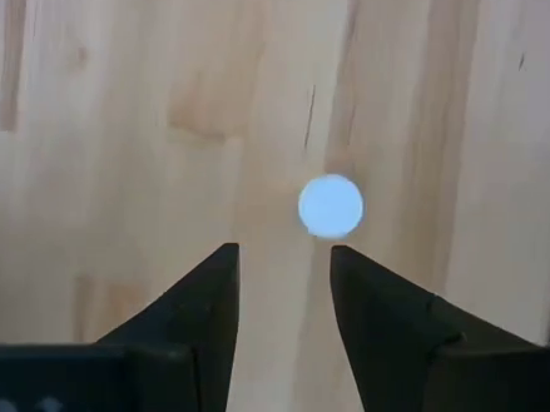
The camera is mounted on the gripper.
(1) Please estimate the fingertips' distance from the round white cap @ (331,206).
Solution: roughly 6.5 centimeters
